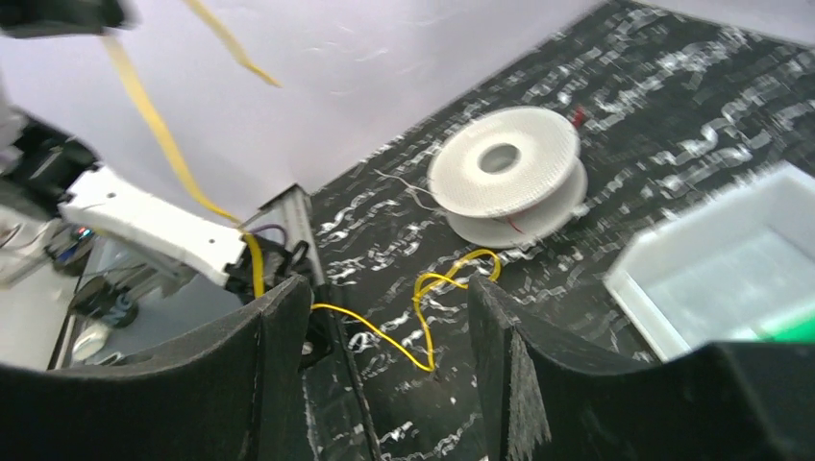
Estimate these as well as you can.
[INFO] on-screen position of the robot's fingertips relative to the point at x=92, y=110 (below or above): below
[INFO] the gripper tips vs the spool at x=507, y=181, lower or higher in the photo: lower
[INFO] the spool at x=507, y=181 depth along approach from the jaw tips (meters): 0.298
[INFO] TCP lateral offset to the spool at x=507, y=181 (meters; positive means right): +0.135
